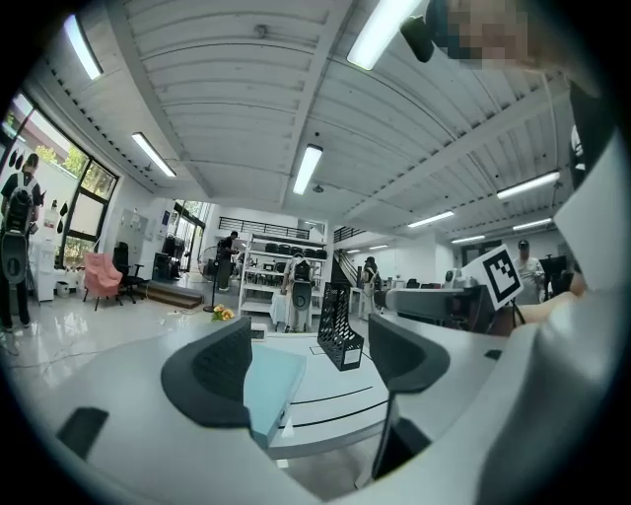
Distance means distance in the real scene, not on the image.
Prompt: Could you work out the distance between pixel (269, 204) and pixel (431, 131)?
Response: A string stretched from pixel (269, 204) to pixel (431, 131) would measure 3.69 meters.

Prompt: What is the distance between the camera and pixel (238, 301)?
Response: Pixel (238, 301) lies at roughly 3.66 meters from the camera.

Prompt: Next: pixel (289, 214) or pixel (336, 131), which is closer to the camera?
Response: The nearer to the camera, of pixel (289, 214) and pixel (336, 131), is pixel (336, 131).

